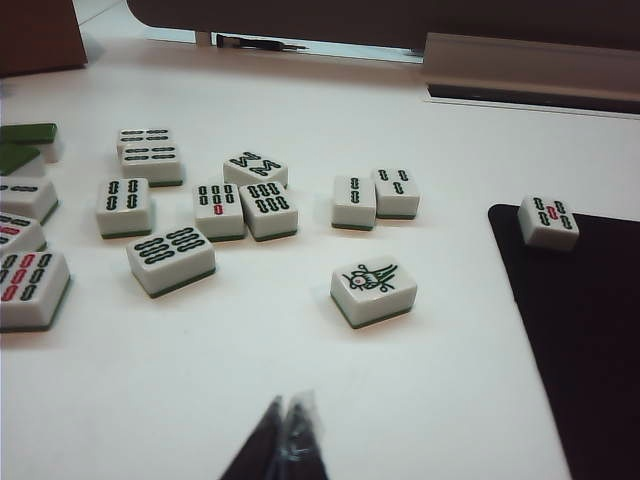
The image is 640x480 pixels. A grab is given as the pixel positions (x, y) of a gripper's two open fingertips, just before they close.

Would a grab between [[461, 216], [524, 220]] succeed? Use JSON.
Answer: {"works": false, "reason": "finger_hits_object"}

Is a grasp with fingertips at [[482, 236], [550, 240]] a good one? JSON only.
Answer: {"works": false, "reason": "finger_hits_object"}

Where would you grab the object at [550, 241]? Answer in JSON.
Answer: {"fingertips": [[495, 225], [587, 237]]}

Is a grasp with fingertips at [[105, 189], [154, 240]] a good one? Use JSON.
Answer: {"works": true}

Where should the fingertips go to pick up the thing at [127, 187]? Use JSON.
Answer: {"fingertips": [[84, 217], [167, 209]]}

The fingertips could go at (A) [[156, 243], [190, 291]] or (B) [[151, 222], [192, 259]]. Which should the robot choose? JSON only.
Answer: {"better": "A", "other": "finger_hits_object"}

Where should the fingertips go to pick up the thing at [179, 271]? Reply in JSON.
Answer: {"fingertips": [[132, 298], [225, 257]]}

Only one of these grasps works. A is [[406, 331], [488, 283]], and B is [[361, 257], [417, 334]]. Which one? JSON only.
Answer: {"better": "B", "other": "misses"}

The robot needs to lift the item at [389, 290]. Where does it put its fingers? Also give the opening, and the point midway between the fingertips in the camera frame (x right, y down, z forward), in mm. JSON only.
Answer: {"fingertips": [[307, 314], [425, 277]], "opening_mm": 87, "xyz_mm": [26, 34, 286]}

